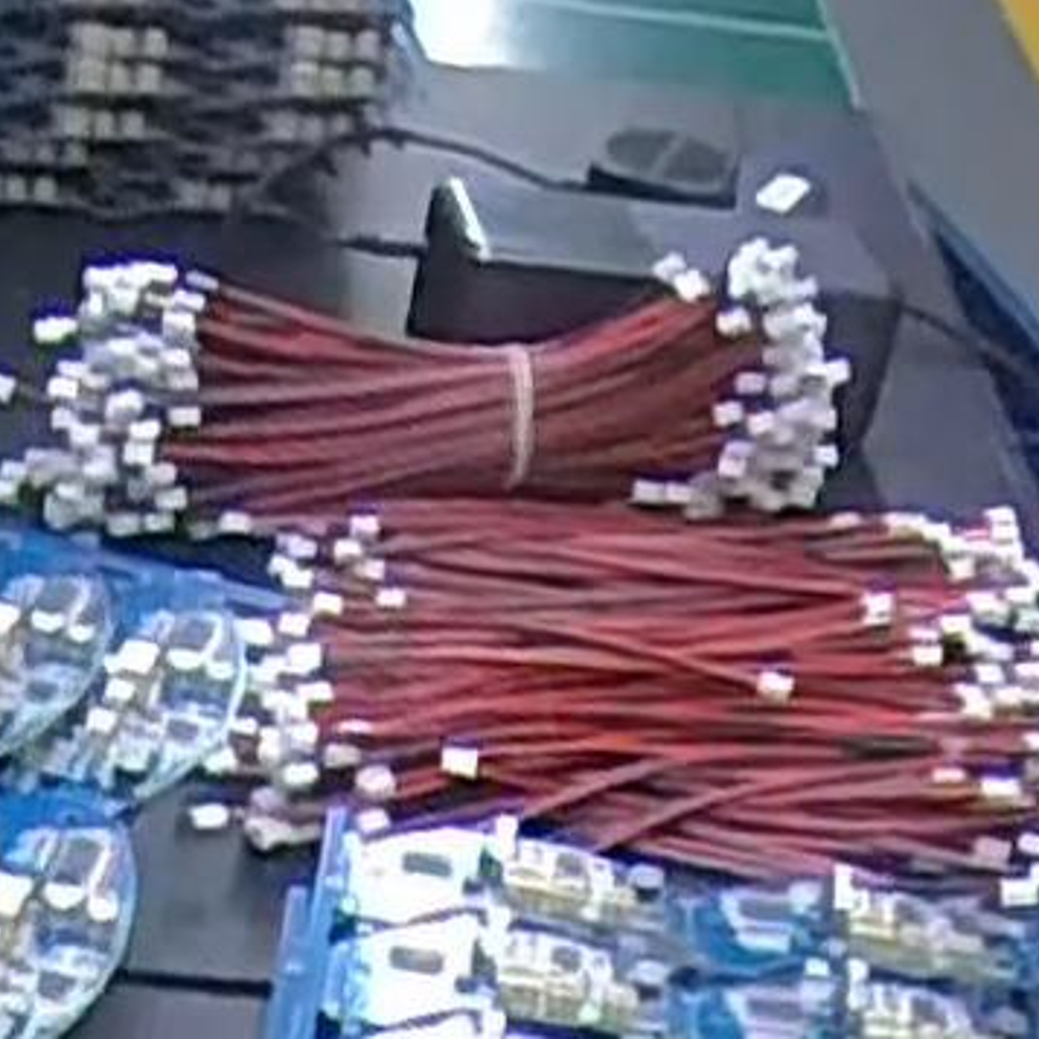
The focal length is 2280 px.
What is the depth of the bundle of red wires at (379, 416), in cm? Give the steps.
Edges: (0, 400), (852, 373)
Actual size ≈ 21.8 cm
Size in pixels = √((852 - 0)² + (400 - 373)²) = 852 px
Distance = focal length · actual size / size in pixels = 2280 · 21.8 / 852 = 58.3 cm
